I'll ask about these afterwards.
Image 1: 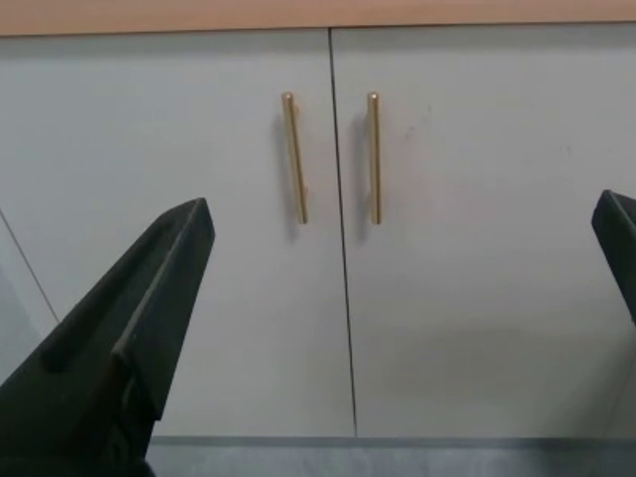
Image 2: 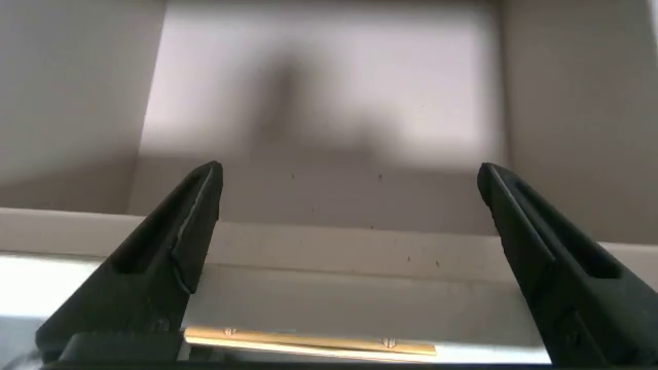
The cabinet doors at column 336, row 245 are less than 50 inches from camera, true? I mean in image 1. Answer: Yes.
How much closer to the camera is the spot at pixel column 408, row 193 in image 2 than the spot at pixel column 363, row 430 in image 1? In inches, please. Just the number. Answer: 20
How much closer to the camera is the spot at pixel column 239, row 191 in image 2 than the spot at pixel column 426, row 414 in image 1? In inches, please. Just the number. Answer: 18
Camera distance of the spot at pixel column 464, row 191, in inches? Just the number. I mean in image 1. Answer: 20
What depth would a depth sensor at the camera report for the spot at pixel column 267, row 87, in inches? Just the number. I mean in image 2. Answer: 12
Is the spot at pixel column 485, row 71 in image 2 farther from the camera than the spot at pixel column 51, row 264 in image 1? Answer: No.
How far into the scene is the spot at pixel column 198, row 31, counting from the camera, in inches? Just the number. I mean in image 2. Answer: 12
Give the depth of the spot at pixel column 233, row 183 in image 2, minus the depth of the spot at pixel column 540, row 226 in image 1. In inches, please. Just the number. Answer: -9
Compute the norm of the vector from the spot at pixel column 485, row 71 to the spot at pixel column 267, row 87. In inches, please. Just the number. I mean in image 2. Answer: 8
